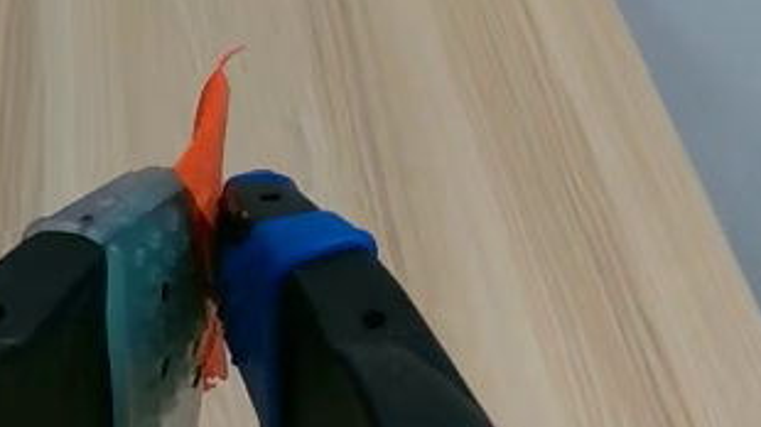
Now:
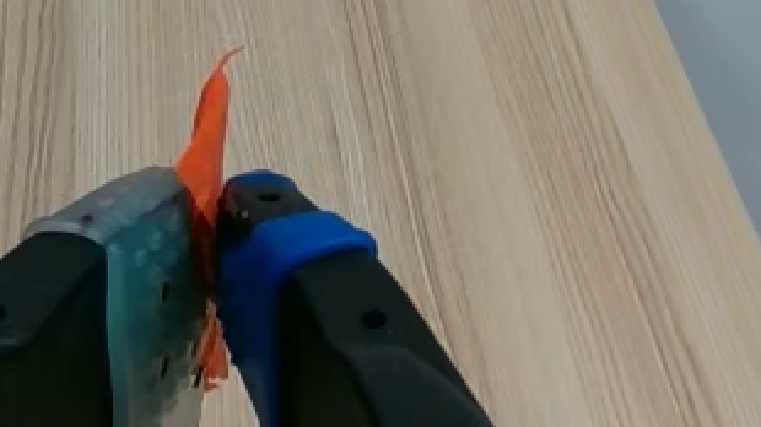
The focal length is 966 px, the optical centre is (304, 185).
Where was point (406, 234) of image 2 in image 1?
[371, 227]
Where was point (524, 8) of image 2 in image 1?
[484, 5]
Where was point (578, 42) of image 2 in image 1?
[538, 37]
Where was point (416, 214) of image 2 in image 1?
[380, 208]
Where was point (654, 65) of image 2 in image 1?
[613, 57]
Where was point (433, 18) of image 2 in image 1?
[395, 17]
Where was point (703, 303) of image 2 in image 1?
[664, 286]
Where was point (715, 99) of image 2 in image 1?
[680, 91]
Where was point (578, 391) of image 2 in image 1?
[542, 375]
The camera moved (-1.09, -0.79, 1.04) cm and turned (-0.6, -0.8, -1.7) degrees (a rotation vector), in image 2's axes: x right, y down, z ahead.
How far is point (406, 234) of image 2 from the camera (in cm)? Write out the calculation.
In image 1: (371, 227)
Lens distortion: small
Without the rotation = (371, 227) rotated by (0.6, 0.8, 1.7) degrees = (383, 219)
Parallax in x = 383 − 406 = -23 px
Pixels from centre = 383 − 304 = 79 px
Depth = (focal length × move right − pixels from centre × move ahead) ÷ parallax = (966 × (-1.09) − 79 × 1.04) ÷ (-23) = (-1052.94 − 82.16) ÷ (-23) = -1135.1 ÷ (-23) = 49.4 cm
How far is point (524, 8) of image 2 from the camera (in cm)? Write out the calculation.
In image 1: (484, 5)
Lens distortion: small
Without the rotation = (484, 5) rotated by (0.6, 0.8, 1.7) degrees = (504, 0)
Parallax in x = 504 − 524 = -20 px
Pixels from centre = 504 − 304 = 200 px
Depth = (focal length × move right − pixels from centre × move ahead) ÷ parallax = (966 × (-1.09) − 200 × 1.04) ÷ (-20) = (-1052.94 − 208) ÷ (-20) = -1260.94 ÷ (-20) = 63.0 cm
